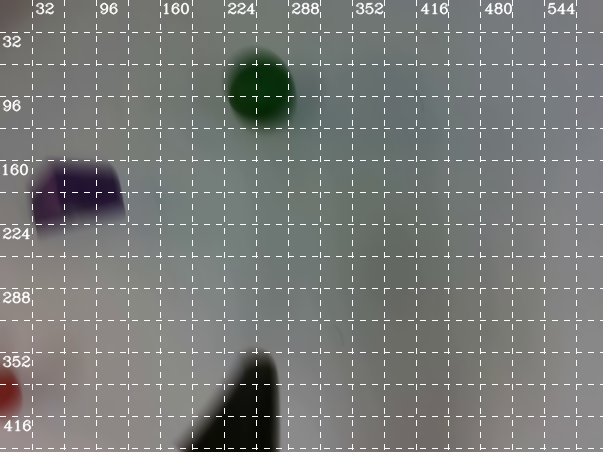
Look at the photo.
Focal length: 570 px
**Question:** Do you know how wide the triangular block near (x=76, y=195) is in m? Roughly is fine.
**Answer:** 0.03 m

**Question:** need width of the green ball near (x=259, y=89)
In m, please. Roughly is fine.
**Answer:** 0.04 m

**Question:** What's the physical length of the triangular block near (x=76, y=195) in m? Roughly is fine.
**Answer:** 0.06 m

